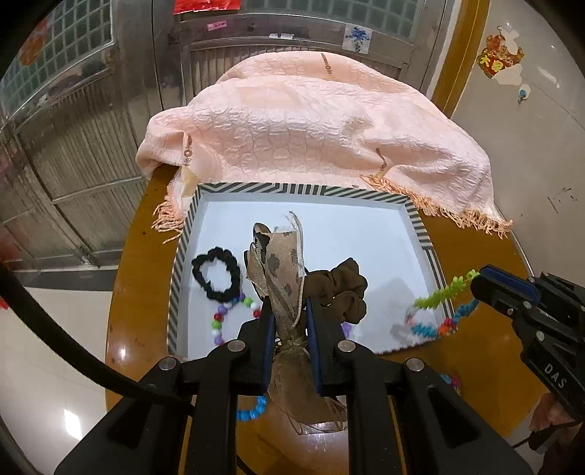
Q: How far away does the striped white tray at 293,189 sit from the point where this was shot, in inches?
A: 12 inches
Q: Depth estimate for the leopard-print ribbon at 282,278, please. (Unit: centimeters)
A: 11 centimeters
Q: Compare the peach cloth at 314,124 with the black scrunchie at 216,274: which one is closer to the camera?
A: The black scrunchie
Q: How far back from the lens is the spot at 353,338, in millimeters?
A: 234 millimeters
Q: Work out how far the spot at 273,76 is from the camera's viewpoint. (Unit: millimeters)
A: 363 millimeters
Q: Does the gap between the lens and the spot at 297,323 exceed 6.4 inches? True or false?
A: False
